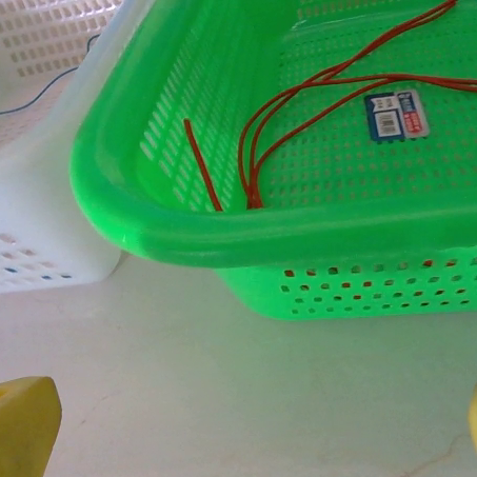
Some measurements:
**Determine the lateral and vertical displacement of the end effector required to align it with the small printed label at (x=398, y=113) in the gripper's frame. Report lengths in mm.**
87 mm right, 33 mm up.

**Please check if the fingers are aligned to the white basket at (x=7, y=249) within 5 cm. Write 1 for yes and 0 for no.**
0

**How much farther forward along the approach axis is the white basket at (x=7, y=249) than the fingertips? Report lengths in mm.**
89 mm.

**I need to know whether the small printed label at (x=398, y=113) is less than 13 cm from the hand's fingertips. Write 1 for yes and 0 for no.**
0

